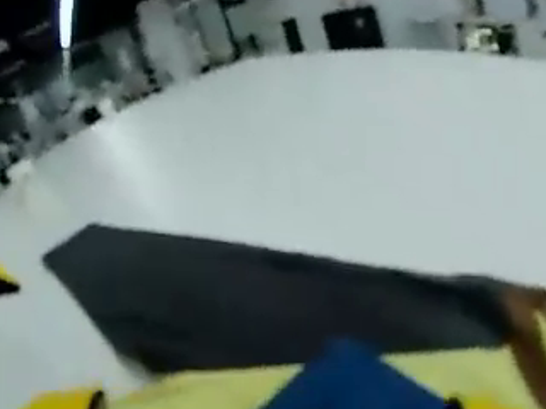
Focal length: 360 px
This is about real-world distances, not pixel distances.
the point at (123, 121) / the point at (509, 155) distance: 1112 millimeters
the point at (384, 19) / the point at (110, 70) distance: 4521 millimeters
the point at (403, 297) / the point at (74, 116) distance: 5778 millimeters
